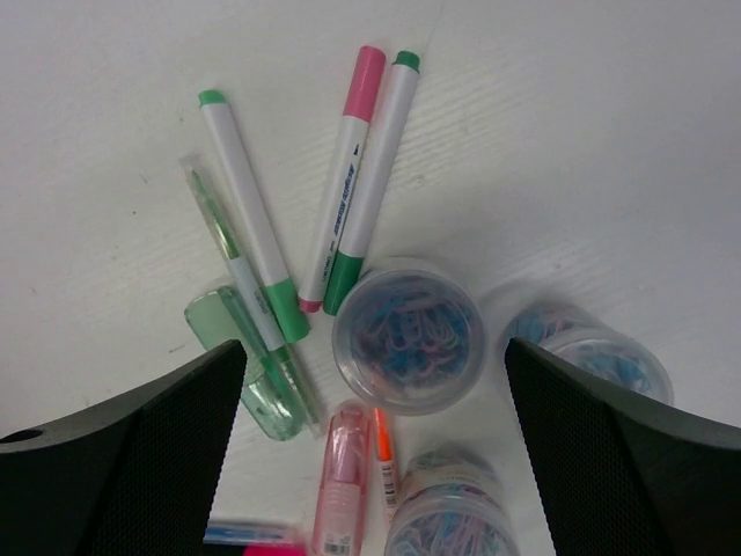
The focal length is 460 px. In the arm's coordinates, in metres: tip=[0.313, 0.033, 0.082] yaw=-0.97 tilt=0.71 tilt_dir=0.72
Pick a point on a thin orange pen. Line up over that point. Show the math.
Thin orange pen: pixel (384, 443)
Going straight down, the gripper lands at: (383, 318)
Error right in the picture ≈ -0.003 m
Error up in the picture ≈ -0.075 m
Picture right, in the arm's axes = (cos(yaw), sin(yaw)) = (cos(-0.97), sin(-0.97)) = (0.565, -0.825)
Picture up, in the arm's axes = (-sin(yaw), cos(yaw)) = (0.825, 0.565)
Move = error right · picture right + error up · picture up = -0.003 · (0.565, -0.825) + (-0.075) · (0.825, 0.565) = (-0.064, -0.040) m
Target = tip + move = (0.313, 0.033) + (-0.064, -0.040) = (0.249, -0.007) m
Length of the move = √((-0.064)² + (-0.040)²) = 0.075 m
Already lined up (within 0.02 m)? 0.075 ≥ 0.02, so no
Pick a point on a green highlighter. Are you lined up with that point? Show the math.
Green highlighter: pixel (217, 317)
Going straight down, the gripper lands at: (383, 318)
Error right in the picture ≈ -0.084 m
Error up in the picture ≈ -0.011 m
Picture right, in the arm's axes = (cos(yaw), sin(yaw)) = (cos(-0.97), sin(-0.97)) = (0.565, -0.825)
Picture up, in the arm's axes = (-sin(yaw), cos(yaw)) = (0.825, 0.565)
Move = error right · picture right + error up · picture up = -0.084 · (0.565, -0.825) + (-0.011) · (0.825, 0.565) = (-0.057, 0.063) m
Target = tip + move = (0.313, 0.033) + (-0.057, 0.063) = (0.256, 0.096) m
Length of the move = √((-0.057)² + 0.063²) = 0.085 m
Lined up (within 0.02 m)? 0.085 ≥ 0.02, so no
